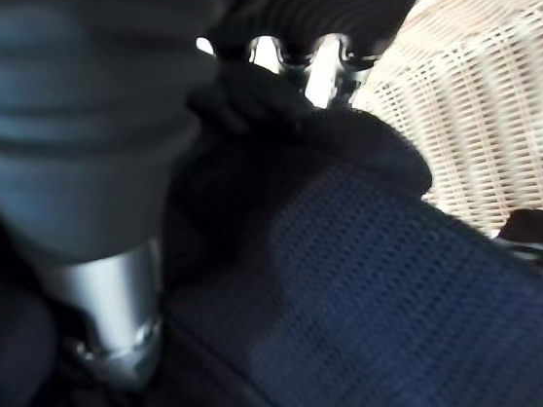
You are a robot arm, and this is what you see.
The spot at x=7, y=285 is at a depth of 0.064 m.
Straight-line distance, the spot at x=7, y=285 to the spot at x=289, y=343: 0.066 m.
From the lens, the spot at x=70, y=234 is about 0.059 m away.
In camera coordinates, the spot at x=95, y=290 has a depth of 0.067 m.
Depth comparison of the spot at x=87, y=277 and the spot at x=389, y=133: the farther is the spot at x=389, y=133.
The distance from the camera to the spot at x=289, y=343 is 0.073 m.
